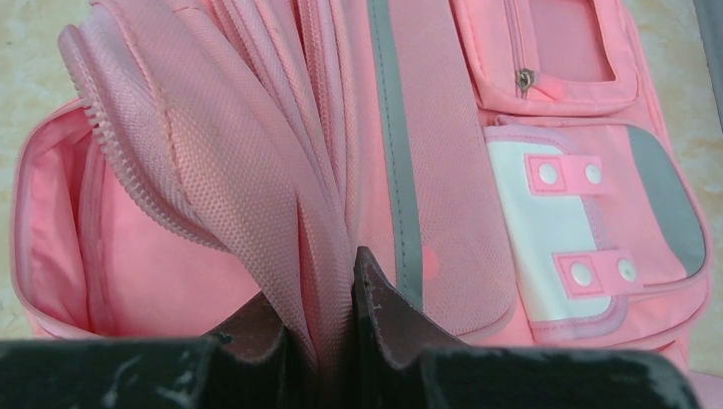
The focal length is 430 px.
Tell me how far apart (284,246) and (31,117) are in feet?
1.218

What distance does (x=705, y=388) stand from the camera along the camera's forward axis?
330 mm

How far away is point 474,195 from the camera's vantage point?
0.236 m

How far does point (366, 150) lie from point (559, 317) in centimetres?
14.8

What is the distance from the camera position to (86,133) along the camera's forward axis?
274 mm

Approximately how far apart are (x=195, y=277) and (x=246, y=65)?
0.211m

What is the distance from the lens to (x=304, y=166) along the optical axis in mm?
102

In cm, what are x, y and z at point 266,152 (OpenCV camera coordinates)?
(-2.0, -1.1, 9.2)

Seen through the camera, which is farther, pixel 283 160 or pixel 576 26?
pixel 576 26

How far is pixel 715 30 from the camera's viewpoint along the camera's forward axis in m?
0.468

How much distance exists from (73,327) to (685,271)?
37.2 cm

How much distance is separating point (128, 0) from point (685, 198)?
0.343m

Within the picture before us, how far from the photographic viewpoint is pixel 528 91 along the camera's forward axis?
0.285m

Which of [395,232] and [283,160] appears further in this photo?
[395,232]

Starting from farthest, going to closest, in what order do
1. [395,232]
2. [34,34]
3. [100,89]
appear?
[34,34] > [395,232] > [100,89]

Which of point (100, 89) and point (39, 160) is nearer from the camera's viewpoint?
point (100, 89)

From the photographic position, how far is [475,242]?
0.227m

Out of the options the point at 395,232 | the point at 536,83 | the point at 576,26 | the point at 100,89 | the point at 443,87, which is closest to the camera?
the point at 100,89

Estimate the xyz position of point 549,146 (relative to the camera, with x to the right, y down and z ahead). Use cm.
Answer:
(12.2, -3.8, 28.2)

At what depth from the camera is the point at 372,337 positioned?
0.258 feet

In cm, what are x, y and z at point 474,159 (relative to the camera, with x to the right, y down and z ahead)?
(6.3, -2.6, 24.4)

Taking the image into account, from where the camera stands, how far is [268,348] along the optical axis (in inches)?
2.76

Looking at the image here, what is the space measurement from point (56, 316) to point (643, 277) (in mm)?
350
